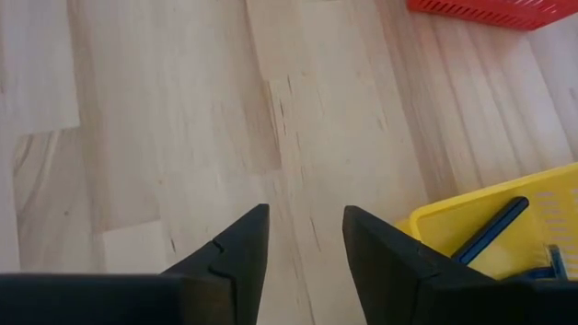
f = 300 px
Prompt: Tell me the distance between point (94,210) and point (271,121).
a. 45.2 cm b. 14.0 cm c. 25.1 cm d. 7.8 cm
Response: b. 14.0 cm

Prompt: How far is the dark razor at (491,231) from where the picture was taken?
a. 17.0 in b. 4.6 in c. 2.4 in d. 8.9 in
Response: d. 8.9 in

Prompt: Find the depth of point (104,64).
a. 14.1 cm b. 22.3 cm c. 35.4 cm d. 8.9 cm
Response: b. 22.3 cm

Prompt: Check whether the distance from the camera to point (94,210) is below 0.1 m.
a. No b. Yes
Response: a. No

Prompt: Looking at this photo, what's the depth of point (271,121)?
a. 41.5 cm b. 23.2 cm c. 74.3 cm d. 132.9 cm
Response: b. 23.2 cm

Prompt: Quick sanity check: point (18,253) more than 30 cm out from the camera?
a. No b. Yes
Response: a. No

